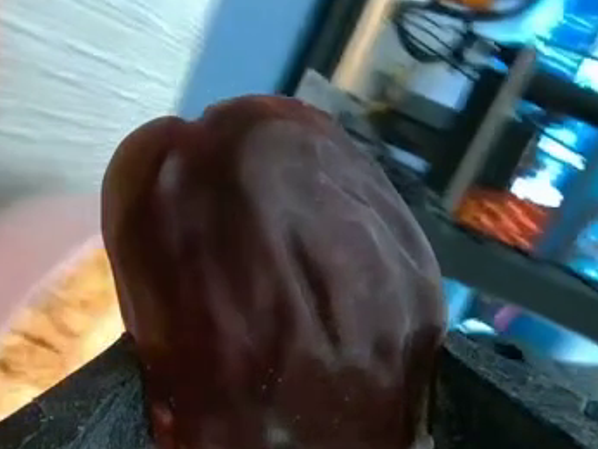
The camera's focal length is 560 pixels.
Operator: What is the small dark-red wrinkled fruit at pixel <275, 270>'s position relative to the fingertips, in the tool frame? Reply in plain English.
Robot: Relative to the gripper's fingertips, the small dark-red wrinkled fruit is positioned 0.004 metres to the left, 0.026 metres up and 0.020 metres back.
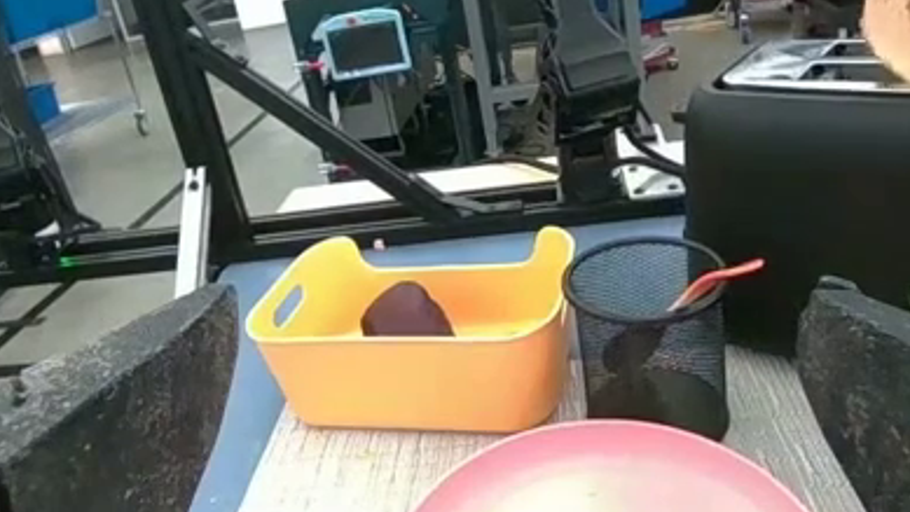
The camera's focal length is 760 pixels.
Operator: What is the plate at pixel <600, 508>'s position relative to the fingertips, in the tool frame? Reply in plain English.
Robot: Relative to the gripper's fingertips, the plate is positioned 0.070 metres to the right, 0.229 metres down and 0.198 metres forward.
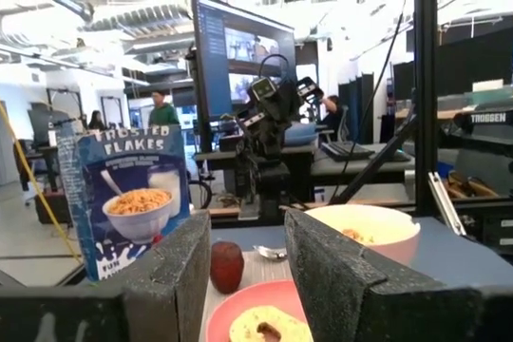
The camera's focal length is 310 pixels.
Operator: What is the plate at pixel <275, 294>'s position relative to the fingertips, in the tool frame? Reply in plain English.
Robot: Relative to the gripper's fingertips, the plate at pixel <275, 294> is positioned 0.063 metres to the right, 0.248 metres down and 0.248 metres forward.
